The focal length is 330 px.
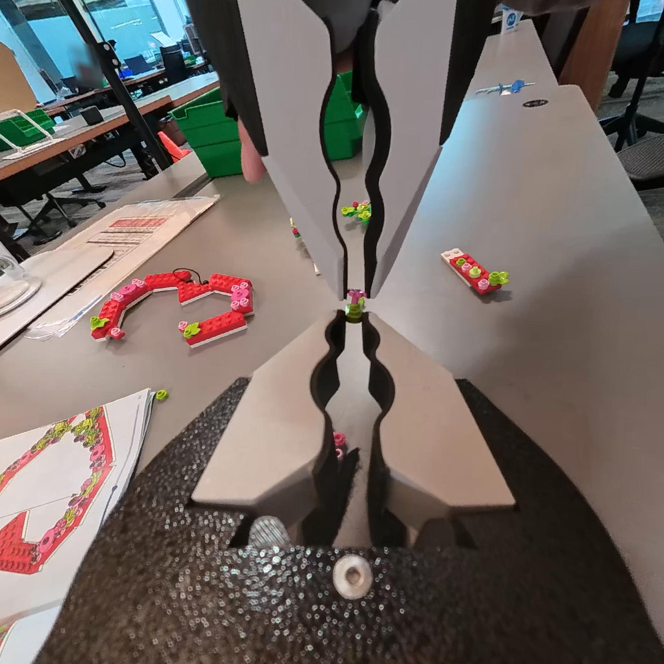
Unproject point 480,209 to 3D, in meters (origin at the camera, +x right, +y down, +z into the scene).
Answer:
(0.150, -0.120, 0.326)

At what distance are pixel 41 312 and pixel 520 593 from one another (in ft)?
1.58

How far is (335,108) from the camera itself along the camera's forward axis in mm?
469

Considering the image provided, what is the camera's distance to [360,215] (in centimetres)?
34.4

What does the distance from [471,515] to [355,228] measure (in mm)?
330

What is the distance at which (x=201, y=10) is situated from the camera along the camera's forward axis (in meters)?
0.10

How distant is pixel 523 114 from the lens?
0.48 meters

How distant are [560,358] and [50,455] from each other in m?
0.33

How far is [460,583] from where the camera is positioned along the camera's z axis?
46mm

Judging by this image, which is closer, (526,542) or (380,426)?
(526,542)

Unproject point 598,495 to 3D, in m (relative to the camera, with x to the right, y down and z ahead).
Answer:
(0.117, 0.072, 0.133)

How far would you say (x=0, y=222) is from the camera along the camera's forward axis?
283.2 centimetres

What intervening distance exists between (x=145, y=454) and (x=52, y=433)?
8.6 cm

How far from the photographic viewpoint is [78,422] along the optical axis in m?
0.24

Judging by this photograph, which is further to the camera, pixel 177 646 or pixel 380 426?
pixel 380 426

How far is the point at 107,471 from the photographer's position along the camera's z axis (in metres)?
0.20

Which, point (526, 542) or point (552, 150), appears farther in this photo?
point (552, 150)

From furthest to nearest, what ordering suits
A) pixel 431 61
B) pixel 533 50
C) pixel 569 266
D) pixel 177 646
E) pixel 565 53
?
pixel 533 50 > pixel 565 53 > pixel 569 266 > pixel 431 61 > pixel 177 646

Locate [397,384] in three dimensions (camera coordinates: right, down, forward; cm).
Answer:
(1.9, 1.5, 9.2)

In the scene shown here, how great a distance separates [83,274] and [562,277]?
0.51 metres

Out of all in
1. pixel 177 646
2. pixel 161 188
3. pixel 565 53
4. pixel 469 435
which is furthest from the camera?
pixel 565 53

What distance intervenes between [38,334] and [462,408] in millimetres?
425

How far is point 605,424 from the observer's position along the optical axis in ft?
0.50
